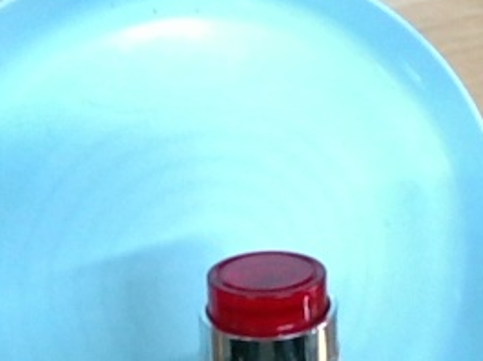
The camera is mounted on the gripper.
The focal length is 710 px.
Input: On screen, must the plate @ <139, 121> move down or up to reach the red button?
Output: down
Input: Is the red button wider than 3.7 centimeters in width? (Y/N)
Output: N
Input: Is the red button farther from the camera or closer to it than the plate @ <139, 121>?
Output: closer
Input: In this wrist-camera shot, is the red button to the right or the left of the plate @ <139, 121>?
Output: right
